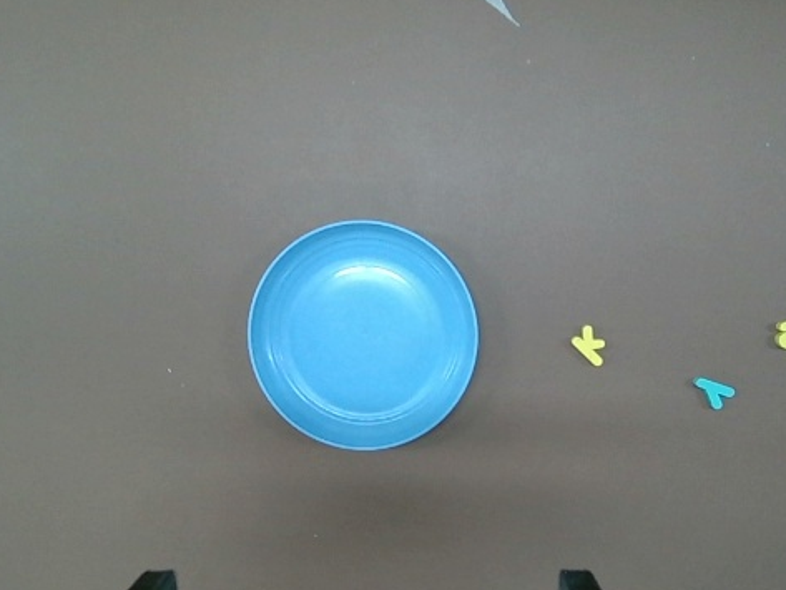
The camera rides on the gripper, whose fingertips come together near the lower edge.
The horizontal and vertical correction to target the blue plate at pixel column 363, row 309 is 3.2 cm to the left and 5.4 cm up.
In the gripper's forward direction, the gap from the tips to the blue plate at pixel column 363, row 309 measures 40.8 cm.
